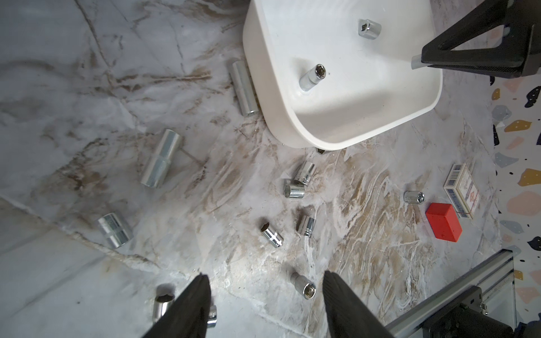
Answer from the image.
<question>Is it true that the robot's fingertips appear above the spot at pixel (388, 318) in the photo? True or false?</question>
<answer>True</answer>
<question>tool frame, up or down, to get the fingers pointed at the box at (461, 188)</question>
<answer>Down</answer>
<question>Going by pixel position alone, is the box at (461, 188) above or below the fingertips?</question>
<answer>Above</answer>
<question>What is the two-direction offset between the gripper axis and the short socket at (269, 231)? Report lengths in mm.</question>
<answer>Right: 2 millimeters, down: 49 millimeters</answer>
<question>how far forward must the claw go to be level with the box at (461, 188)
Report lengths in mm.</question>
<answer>243 millimeters</answer>
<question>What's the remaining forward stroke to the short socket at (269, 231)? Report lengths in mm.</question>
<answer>89 millimeters</answer>
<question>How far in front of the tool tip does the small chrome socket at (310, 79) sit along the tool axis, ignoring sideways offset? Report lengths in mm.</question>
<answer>171 millimeters</answer>
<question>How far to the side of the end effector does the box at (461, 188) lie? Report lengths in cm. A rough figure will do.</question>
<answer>Right: 36 centimeters</answer>
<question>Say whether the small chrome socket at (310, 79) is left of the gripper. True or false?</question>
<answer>False</answer>
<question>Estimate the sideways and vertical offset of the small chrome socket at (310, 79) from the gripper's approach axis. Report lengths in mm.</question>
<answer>Right: 48 millimeters, up: 82 millimeters</answer>
